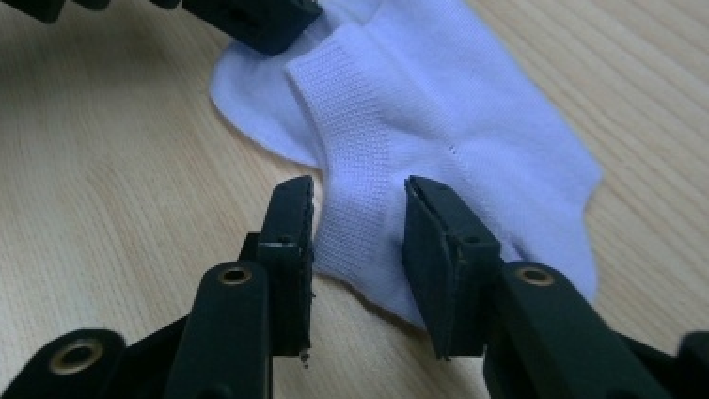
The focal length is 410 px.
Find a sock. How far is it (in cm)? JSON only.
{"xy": [399, 96], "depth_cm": 9.5}
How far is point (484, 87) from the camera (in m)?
0.101
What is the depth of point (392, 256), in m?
0.093
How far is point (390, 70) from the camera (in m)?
0.096
